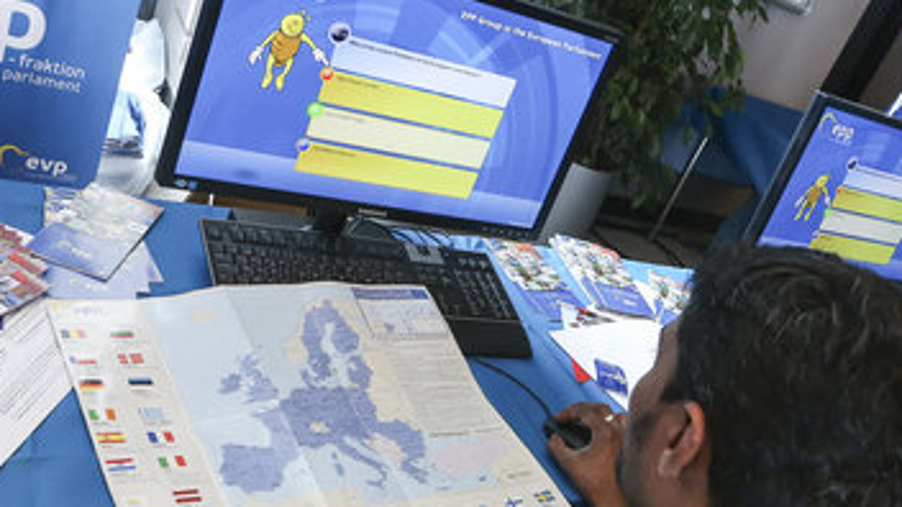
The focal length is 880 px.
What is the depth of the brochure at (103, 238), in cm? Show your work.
Edge pixels: (45, 192), (153, 226)
Real size ≈ 16.6 cm
Size in the image = √((153 − 45)² + (226 − 192)²) = 113 px
Distance = focal length × real size ÷ size in the image = 880 × 16.6 ÷ 113 = 129.3 cm
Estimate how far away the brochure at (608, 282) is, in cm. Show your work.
Edge pixels: (550, 239), (653, 317)
Real size ≈ 27.1 cm
Size in the image = √((653 − 550)² + (317 − 239)²) = 129 px
Distance = focal length × real size ÷ size in the image = 880 × 27.1 ÷ 129 = 184.9 cm
